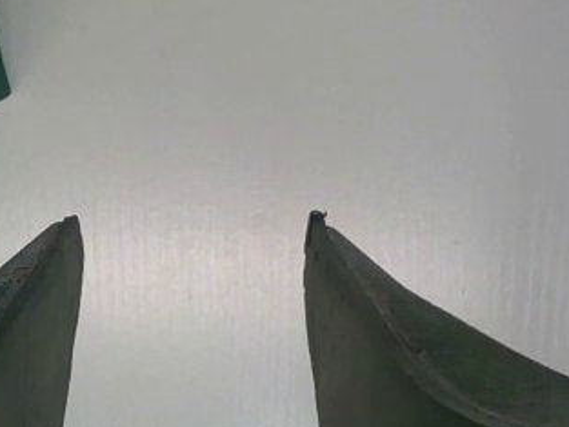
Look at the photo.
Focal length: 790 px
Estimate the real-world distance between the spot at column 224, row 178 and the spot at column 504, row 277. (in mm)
Close to 103 mm.
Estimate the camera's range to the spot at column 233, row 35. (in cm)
Depth: 26.4 cm.
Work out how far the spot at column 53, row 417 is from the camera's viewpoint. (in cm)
I'd estimate 11.8 cm.
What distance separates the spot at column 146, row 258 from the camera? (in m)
It's about 0.299 m away.
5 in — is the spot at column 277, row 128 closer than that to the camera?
No
